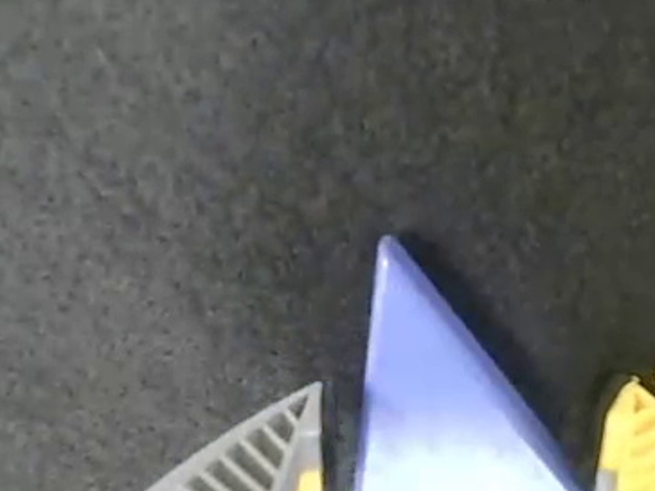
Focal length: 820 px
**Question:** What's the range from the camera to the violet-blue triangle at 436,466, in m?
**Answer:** ~0.108 meters

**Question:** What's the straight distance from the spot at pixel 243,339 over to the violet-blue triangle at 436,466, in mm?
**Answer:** ~31 millimeters

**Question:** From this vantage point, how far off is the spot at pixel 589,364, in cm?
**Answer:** ~10.2 centimeters

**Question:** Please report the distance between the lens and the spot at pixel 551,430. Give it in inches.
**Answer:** ~4.2 inches

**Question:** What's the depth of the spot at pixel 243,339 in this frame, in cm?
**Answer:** ~11.2 centimeters

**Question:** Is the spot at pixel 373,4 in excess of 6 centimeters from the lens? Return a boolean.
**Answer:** True

